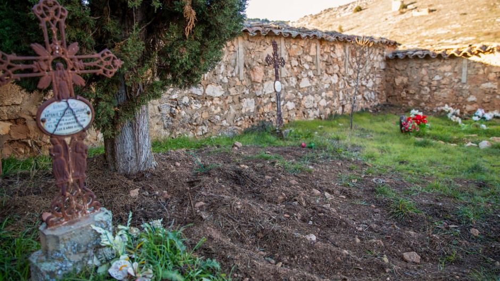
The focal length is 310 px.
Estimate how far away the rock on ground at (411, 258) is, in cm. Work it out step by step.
Opposite edges: (401, 255), (420, 258)
Physical size ≈ 15.7 cm
Size in pixels = √((420 - 401)² + (258 - 255)²) = 19 px
Depth = focal length · physical size / size in pixels = 310 · 15.7 / 19 = 256.2 cm
